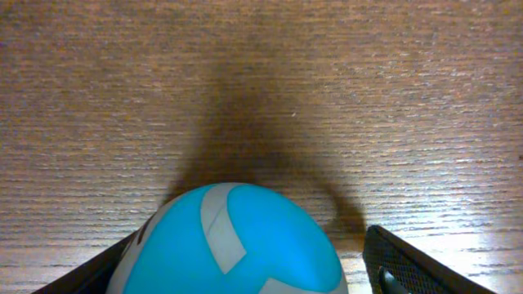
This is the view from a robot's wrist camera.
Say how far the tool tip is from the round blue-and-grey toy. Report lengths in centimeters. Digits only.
2.9
